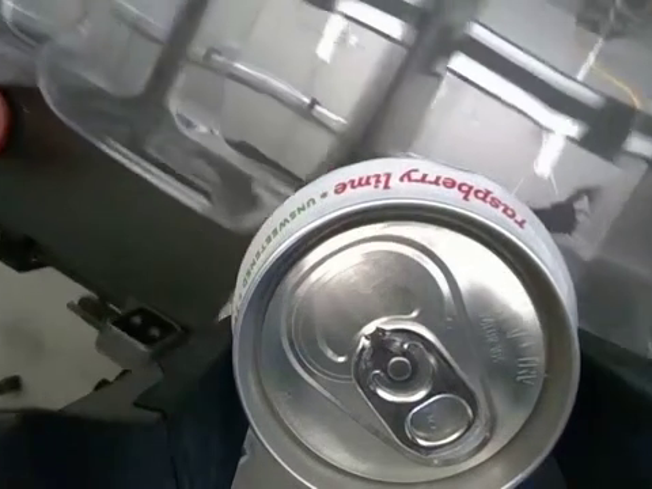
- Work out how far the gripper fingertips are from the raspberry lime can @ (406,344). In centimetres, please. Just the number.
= 3.6
